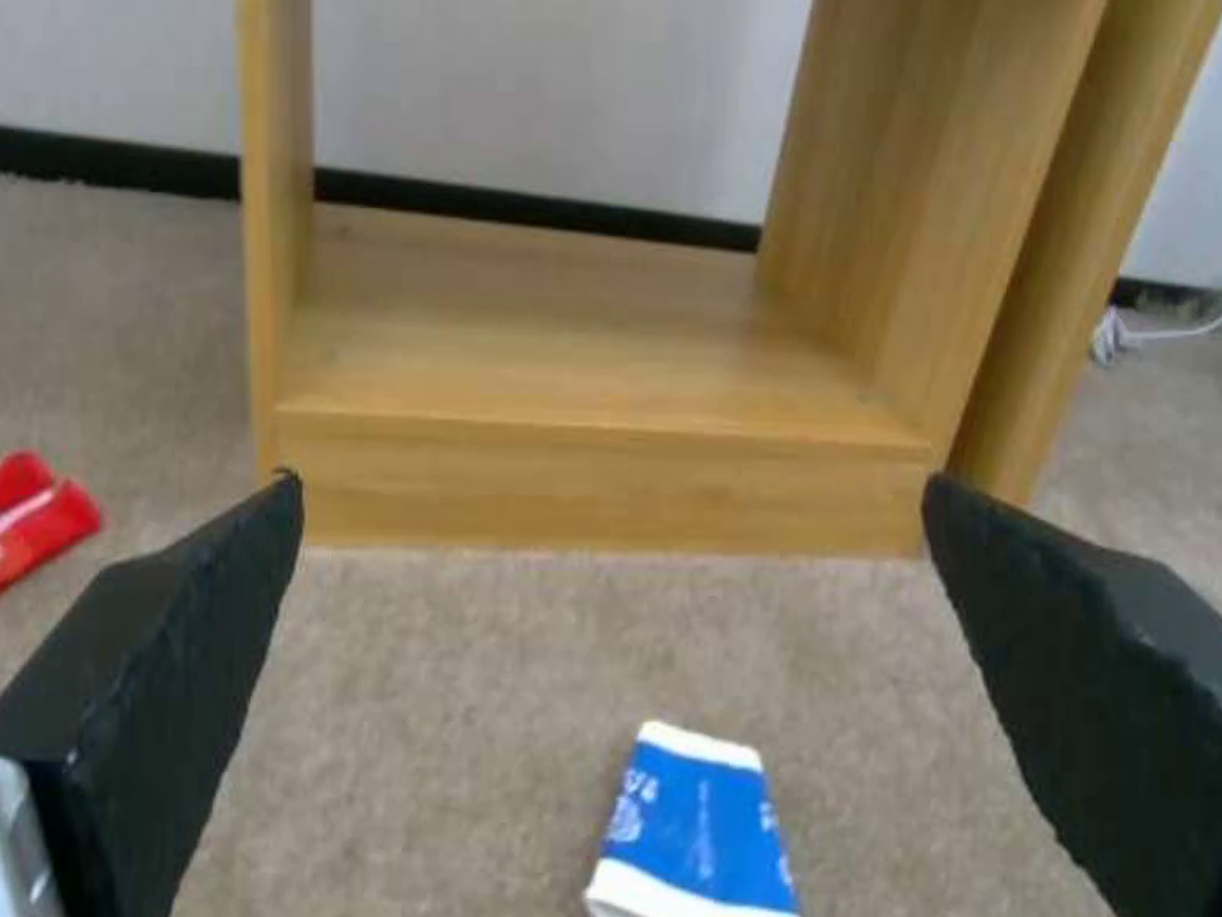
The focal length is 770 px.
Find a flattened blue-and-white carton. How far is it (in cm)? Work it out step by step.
Position in the image: (703, 854)
Edge pixels: (606, 824), (794, 887)
Apparent size = √((794 - 606)² + (887 - 824)²) = 198 px
True size ≈ 11.3 cm
Depth = focal length × true size / apparent size = 770 × 11.3 / 198 = 43.9 cm
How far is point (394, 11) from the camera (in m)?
1.073
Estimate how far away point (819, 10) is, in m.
0.859
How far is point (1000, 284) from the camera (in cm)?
63.4
